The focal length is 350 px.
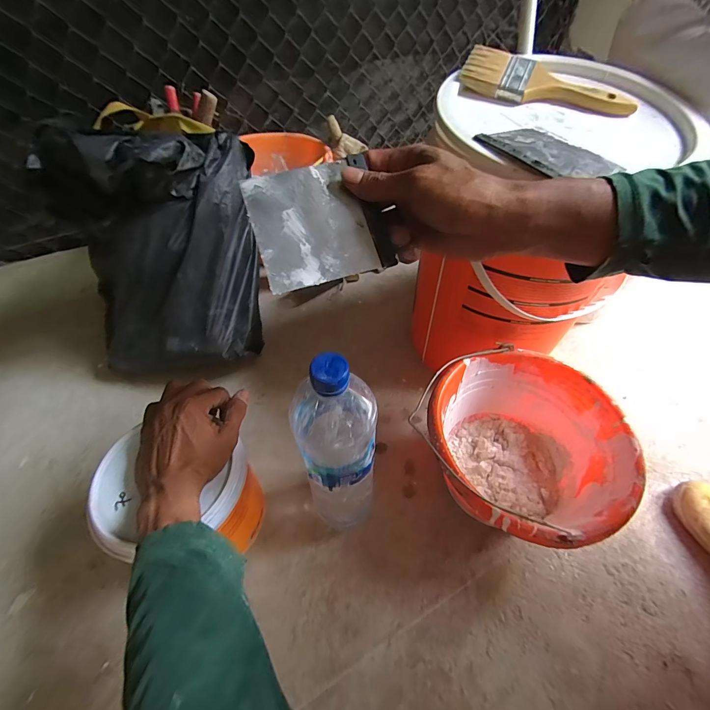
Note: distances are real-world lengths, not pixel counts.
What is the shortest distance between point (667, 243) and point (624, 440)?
10.25 inches

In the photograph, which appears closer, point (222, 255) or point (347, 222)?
point (347, 222)

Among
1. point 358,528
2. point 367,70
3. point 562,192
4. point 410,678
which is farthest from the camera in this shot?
point 367,70

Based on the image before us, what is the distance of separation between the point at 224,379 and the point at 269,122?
793 millimetres

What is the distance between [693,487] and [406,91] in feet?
4.08

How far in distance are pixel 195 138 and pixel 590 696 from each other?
89.4 centimetres

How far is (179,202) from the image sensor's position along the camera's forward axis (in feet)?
1.74

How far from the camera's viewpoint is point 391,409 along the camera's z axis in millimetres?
624

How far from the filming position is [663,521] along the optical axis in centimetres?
51.1

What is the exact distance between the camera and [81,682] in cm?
39.8

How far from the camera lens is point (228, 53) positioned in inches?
33.78

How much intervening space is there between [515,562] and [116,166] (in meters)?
0.74

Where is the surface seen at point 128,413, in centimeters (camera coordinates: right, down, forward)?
(-39.4, 10.1, 61.8)

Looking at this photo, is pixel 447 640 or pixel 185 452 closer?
pixel 185 452

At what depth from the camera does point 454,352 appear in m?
0.66

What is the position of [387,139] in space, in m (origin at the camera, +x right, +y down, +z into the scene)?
(0.109, -0.732, 1.204)

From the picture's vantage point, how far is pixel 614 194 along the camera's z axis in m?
0.26

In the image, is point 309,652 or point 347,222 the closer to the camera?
point 347,222

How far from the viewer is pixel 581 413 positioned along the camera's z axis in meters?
0.49

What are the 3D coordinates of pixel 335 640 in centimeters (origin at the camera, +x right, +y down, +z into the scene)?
(-2.3, 34.2, 42.4)

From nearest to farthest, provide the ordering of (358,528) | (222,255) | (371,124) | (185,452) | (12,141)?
(185,452)
(358,528)
(222,255)
(12,141)
(371,124)

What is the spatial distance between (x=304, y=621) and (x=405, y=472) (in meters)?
0.23

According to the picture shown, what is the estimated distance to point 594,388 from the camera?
18.11 inches
